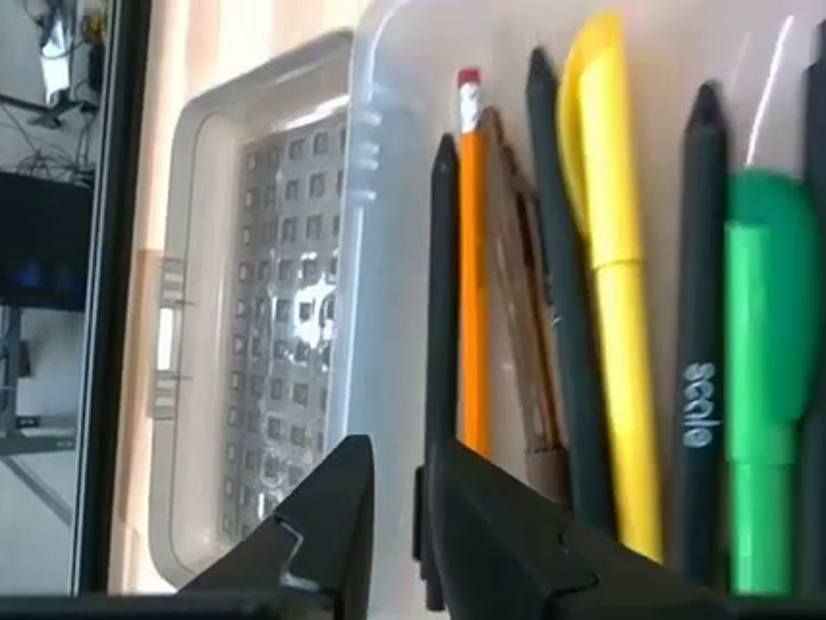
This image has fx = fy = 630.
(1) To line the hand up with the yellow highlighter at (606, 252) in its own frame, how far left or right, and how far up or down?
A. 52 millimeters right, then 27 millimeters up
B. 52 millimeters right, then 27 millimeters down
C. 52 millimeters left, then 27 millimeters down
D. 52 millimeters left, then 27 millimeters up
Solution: A
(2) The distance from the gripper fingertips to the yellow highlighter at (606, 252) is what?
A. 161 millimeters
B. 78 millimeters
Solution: B
